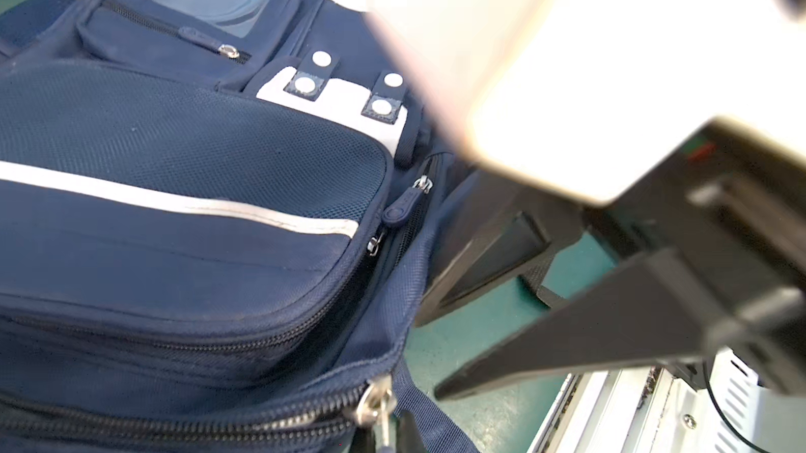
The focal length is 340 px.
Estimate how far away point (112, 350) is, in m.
0.123
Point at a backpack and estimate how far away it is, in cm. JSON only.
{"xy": [182, 183], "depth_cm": 15.5}
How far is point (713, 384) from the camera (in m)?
0.280
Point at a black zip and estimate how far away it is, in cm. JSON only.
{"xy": [110, 3], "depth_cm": 24.4}
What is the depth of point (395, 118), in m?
0.225
